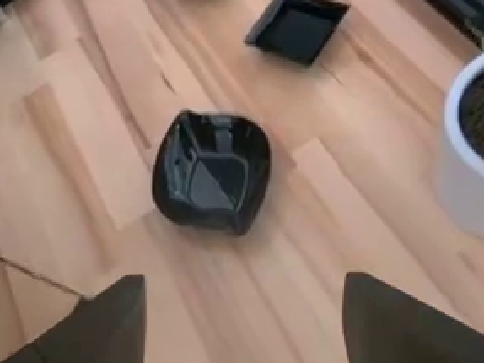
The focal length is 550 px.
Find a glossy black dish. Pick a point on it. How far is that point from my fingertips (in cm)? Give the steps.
Where the fingertips would meet: at (250, 296), depth ≈ 10.9 cm
Glossy black dish: at (211, 167), depth ≈ 37.3 cm
Forward = object depth − fingertip depth = 37.3 − 10.9 = 26.4 cm
Right of the fingertips ≈ -0.1 cm
Down from the fingertips ≈ -4.2 cm
Total distance = √(forward² + right² + down²) = √(26.4² + (-0.1)² + (-4.2)²) = 26.7 cm
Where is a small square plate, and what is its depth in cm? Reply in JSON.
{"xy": [290, 32], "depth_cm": 43.6}
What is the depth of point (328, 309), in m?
0.34
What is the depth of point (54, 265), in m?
0.41
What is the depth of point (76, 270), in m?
0.41
